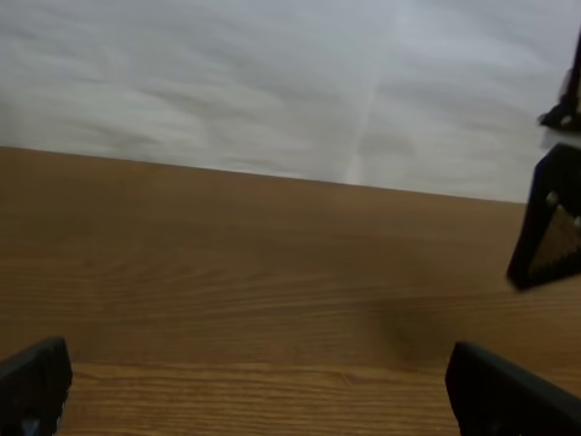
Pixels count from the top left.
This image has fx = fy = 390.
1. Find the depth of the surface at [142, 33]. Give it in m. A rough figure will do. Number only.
0.51
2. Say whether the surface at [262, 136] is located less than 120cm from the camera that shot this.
yep
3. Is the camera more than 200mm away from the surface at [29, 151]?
yep
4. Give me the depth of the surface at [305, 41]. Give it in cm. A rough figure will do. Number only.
56
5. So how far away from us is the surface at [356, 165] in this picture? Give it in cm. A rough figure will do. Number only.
68
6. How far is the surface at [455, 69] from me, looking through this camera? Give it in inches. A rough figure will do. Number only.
24
